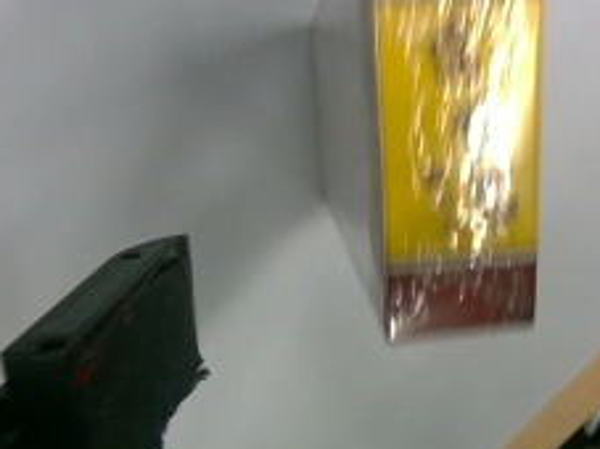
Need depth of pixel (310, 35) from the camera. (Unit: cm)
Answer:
18.9 cm
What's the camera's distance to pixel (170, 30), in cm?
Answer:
19.0 cm
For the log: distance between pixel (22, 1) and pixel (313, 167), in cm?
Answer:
10.2 cm
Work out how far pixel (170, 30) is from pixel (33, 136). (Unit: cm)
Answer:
5.6 cm
